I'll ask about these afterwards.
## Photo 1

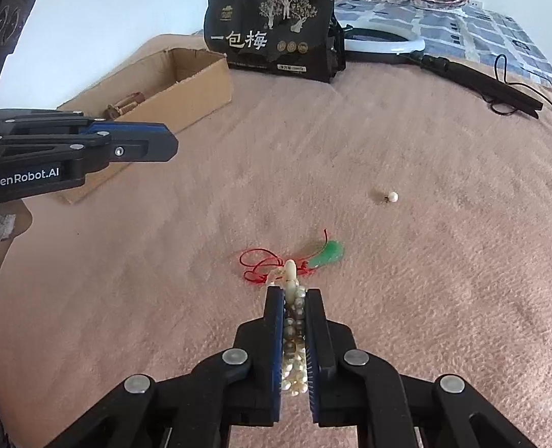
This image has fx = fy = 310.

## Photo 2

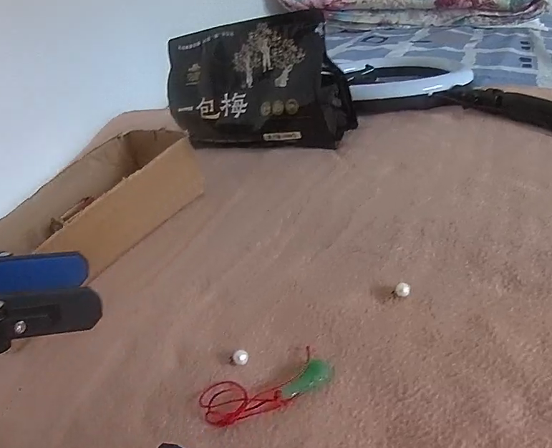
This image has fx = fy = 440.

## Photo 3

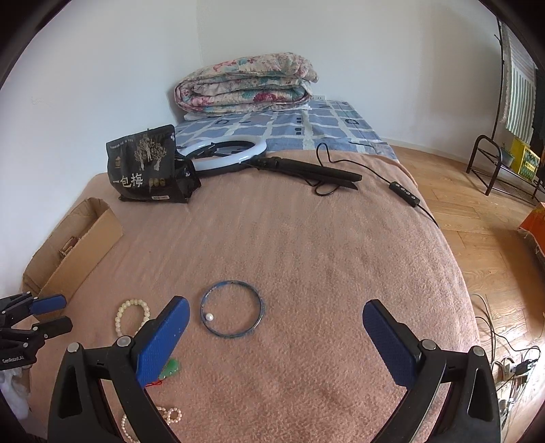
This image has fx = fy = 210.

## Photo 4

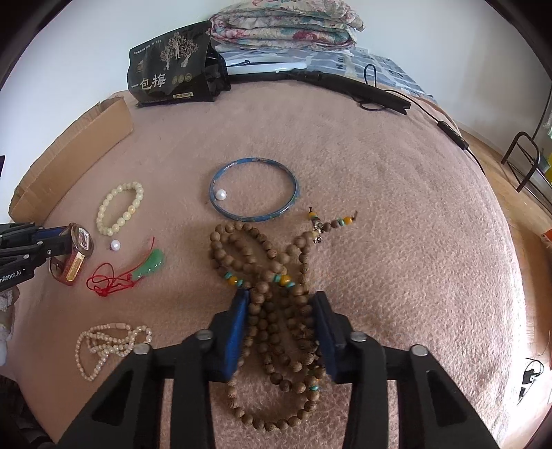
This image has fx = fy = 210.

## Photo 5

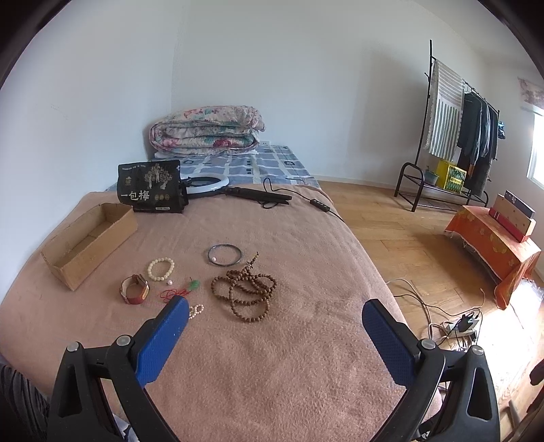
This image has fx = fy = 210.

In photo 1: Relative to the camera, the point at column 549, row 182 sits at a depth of two hundred forty-two millimetres.
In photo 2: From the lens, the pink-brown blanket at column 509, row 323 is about two hundred thirteen millimetres away.
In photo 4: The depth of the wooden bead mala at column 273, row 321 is one hundred ten millimetres.
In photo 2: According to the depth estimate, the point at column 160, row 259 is three hundred seventy millimetres from the camera.
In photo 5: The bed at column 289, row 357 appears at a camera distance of two hundred forty-nine millimetres.
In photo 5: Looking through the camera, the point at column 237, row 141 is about one thousand two hundred eleven millimetres away.
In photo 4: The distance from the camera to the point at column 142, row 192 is one hundred sixty-nine millimetres.
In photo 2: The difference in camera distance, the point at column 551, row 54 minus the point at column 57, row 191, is two hundred two millimetres.
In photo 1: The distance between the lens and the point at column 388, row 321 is one hundred eighty-nine millimetres.
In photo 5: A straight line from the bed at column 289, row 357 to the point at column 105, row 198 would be eight hundred twenty-six millimetres long.
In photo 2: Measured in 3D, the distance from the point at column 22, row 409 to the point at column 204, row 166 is three hundred twenty-six millimetres.
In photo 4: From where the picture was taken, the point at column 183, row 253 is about one hundred thirty-six millimetres away.
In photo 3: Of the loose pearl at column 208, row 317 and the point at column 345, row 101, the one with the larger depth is the point at column 345, row 101.
